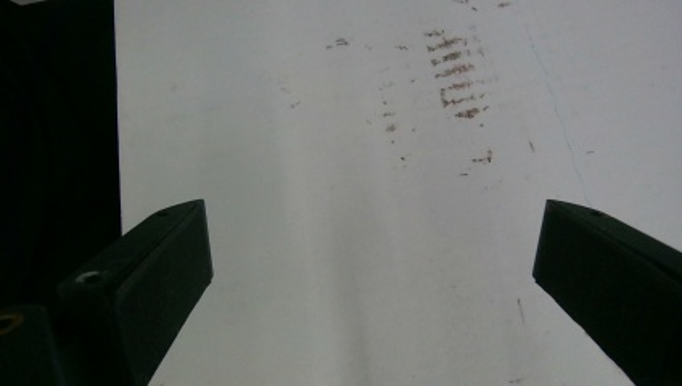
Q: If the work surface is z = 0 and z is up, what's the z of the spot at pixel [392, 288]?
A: Measured up from the work surface, the spot at pixel [392, 288] is at 0.0 centimetres.
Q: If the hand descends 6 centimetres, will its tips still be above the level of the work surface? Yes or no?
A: yes
